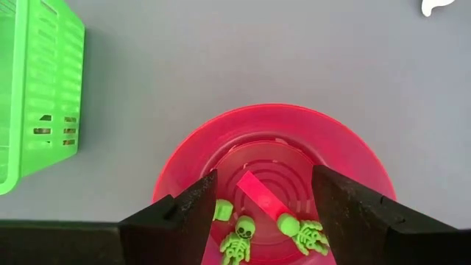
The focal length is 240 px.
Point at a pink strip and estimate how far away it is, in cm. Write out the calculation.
Location: (259, 194)
Edge pixels: (242, 177), (280, 214)
Size in pixels = sqrt((280 - 242)^2 + (214 - 177)^2) = 53 px
Actual size: about 3.4 cm
Distance from the camera = focal length * actual size / size in pixels = 240 * 3.4 / 53 = 15.4 cm
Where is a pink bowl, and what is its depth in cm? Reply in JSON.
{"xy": [272, 140], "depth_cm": 15.1}
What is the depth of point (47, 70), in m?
0.122
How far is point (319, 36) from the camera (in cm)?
15.7
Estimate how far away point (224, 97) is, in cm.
15.9
